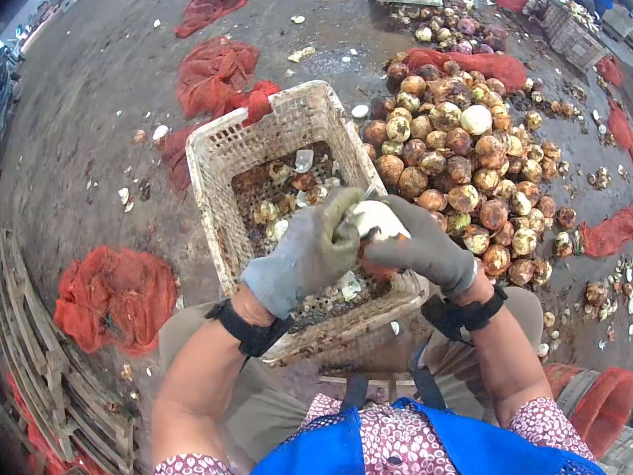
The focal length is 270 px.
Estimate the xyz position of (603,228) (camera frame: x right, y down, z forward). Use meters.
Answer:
(1.160, -0.023, 0.623)

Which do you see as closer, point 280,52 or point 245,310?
point 245,310

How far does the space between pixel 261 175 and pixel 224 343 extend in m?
0.62

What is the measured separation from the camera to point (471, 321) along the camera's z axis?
276mm

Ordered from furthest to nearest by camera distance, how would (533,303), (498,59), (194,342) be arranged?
(498,59)
(533,303)
(194,342)

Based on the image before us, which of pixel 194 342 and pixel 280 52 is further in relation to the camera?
pixel 280 52

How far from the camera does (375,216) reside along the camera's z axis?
28.8 centimetres

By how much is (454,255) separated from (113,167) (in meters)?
1.24

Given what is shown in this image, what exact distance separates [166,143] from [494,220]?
3.531 feet

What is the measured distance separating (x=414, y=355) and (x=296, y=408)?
43.0 cm

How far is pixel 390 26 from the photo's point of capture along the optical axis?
0.84 metres

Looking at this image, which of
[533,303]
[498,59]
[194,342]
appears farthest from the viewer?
[498,59]

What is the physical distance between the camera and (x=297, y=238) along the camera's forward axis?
26.4 centimetres

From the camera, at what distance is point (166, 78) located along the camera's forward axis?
911 mm

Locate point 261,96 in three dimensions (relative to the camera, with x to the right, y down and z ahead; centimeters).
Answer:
(-13.1, -30.6, 52.7)

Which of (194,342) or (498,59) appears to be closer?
(194,342)

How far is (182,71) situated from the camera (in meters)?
0.90

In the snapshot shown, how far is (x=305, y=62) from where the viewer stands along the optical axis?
874 mm

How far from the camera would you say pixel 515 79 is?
0.71 m

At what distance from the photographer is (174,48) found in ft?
3.17

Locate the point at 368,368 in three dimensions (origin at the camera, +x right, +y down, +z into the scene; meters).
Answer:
(0.137, 0.376, 0.693)

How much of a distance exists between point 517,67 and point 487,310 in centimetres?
108.4

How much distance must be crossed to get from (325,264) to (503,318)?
0.713 feet
